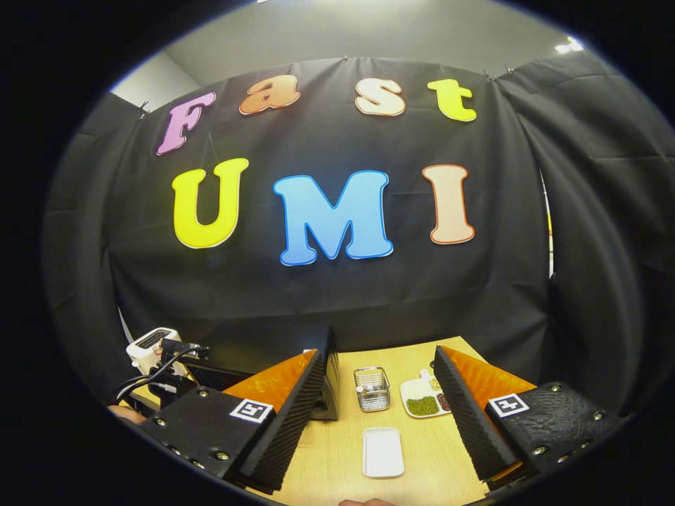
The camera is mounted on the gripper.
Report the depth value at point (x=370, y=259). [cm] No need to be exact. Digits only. 68
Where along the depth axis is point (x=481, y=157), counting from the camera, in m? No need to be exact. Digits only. 0.64
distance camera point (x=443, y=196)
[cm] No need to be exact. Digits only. 66
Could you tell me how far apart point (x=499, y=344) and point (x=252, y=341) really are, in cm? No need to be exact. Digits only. 82
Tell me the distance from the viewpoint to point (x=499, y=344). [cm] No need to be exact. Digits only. 60
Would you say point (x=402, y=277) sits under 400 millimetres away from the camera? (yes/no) no
